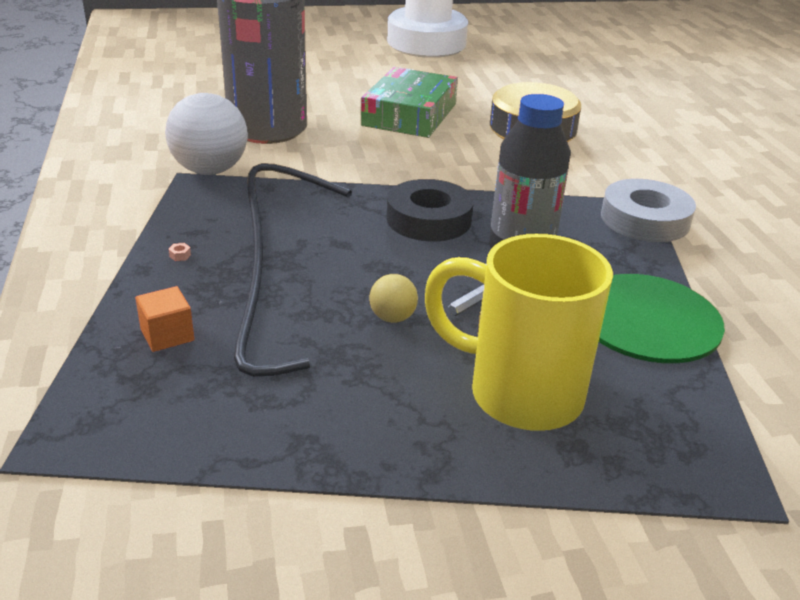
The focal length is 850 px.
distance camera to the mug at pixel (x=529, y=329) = 44.0 centimetres
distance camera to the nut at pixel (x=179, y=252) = 60.3 centimetres
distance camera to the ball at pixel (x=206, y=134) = 67.5 centimetres
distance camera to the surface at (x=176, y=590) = 38.5 centimetres
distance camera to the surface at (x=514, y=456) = 46.0 centimetres
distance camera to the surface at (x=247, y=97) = 75.0 centimetres
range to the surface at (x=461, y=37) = 99.7 centimetres
